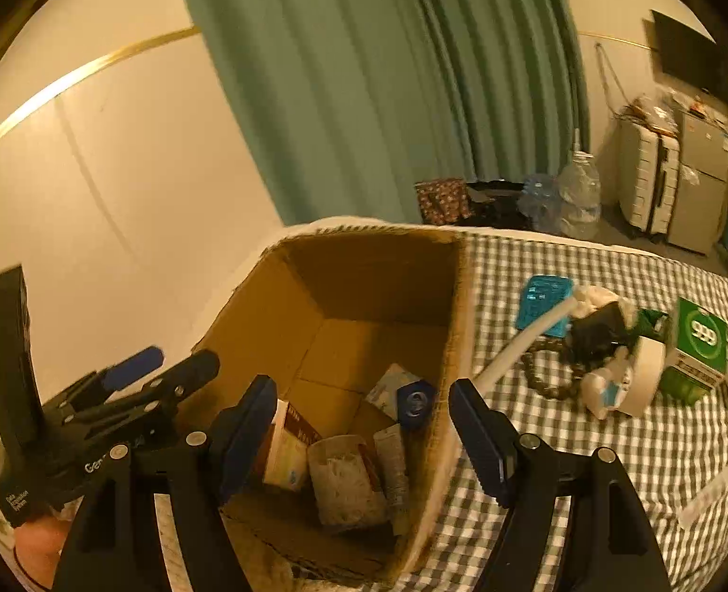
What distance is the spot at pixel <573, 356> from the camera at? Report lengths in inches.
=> approximately 10.4 inches
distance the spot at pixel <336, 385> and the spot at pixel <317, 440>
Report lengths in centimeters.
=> approximately 7.6 centimeters
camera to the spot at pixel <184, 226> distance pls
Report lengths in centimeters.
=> approximately 45.3 centimeters
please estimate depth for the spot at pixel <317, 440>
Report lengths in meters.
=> approximately 0.276 meters
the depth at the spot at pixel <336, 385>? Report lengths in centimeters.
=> approximately 33.6 centimeters
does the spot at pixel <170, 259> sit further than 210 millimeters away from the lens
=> yep
